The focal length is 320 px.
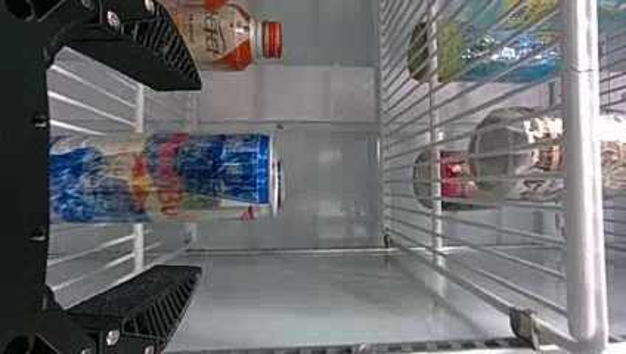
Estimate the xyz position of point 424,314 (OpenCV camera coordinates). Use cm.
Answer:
(7.7, 10.1, 23.1)

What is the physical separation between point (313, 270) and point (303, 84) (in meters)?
0.27

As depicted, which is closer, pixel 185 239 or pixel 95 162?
pixel 95 162

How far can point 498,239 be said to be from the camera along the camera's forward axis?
509 mm

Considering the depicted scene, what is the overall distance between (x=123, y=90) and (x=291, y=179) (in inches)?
10.38

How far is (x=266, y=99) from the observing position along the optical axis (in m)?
0.47

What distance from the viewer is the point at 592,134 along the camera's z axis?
144 millimetres

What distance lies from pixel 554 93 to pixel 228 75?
19.72 inches

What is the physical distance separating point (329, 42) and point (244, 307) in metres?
0.40

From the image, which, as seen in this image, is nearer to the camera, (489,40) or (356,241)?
(489,40)

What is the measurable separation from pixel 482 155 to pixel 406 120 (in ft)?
0.87

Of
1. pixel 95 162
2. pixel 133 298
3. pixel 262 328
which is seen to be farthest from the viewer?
pixel 262 328

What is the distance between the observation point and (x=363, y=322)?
0.721 ft

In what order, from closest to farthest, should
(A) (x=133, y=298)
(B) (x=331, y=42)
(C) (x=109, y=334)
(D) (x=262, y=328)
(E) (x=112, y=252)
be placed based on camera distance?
1. (C) (x=109, y=334)
2. (A) (x=133, y=298)
3. (D) (x=262, y=328)
4. (E) (x=112, y=252)
5. (B) (x=331, y=42)

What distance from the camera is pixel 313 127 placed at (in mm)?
479

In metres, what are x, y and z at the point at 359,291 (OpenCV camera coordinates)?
(0.037, 0.104, 0.287)

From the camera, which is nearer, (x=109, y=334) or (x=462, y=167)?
(x=109, y=334)

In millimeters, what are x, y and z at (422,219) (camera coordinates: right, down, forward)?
(157, 65, 481)

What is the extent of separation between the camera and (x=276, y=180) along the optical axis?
7.35 inches

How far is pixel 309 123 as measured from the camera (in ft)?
1.57

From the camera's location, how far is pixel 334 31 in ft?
1.63

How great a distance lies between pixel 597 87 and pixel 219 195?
0.625 ft

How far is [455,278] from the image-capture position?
268 millimetres
